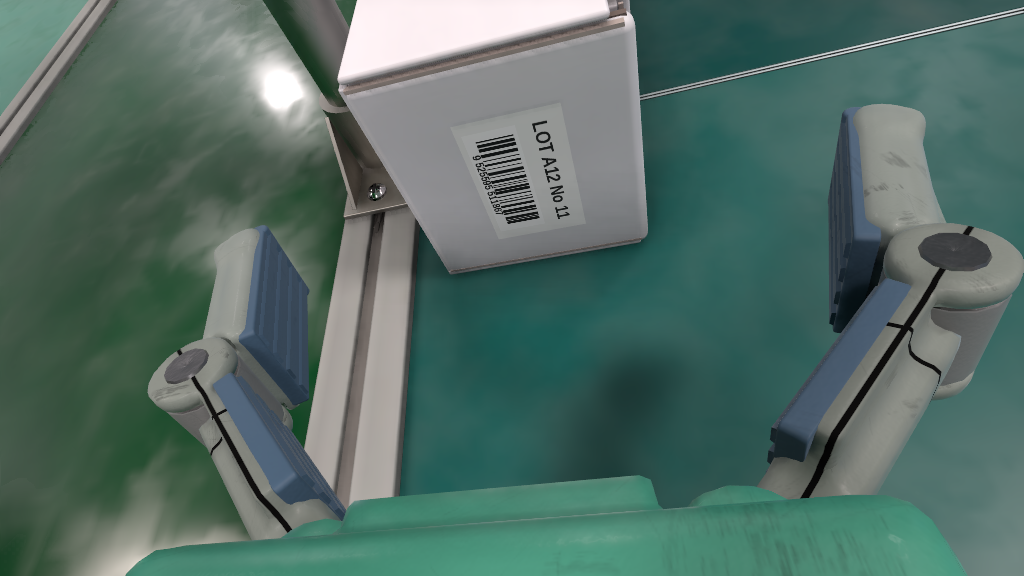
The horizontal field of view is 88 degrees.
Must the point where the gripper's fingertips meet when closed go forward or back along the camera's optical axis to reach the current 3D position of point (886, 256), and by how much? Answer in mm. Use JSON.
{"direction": "back", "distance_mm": 50}

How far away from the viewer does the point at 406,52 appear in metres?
0.15

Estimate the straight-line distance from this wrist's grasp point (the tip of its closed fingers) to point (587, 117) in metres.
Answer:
0.05

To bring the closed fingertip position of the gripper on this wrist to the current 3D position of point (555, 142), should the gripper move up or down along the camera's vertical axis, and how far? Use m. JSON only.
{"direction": "up", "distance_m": 0.028}

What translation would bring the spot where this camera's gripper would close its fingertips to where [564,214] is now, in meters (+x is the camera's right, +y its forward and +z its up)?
(0.014, 0.071, 0.009)

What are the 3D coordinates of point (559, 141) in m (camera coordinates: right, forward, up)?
(0.015, 0.168, 0.046)

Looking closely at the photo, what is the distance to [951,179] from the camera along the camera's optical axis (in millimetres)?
195

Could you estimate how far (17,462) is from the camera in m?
0.23

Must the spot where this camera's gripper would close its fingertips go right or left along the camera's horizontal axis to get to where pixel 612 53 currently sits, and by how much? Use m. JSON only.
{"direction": "right", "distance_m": 0.021}

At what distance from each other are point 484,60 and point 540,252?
8.8 centimetres

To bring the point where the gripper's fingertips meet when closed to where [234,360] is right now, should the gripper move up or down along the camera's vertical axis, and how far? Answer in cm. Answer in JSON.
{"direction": "down", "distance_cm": 3.1}

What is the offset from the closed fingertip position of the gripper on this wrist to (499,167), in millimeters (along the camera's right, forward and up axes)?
(-10, 51, 22)

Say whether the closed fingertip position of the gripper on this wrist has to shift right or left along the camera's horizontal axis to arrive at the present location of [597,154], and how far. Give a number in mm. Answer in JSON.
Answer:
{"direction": "right", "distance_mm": 22}

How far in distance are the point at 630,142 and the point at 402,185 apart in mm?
77

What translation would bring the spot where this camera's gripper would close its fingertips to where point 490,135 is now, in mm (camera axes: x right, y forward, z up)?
(-12, 40, 30)

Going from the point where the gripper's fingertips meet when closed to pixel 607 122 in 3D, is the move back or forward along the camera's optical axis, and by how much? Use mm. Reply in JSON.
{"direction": "forward", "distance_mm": 37}

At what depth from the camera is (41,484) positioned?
0.22 meters

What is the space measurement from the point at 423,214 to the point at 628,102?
0.08m

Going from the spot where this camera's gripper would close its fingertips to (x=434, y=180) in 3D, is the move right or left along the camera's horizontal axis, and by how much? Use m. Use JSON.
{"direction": "left", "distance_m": 0.032}

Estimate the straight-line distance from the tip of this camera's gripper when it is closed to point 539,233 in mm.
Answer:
81
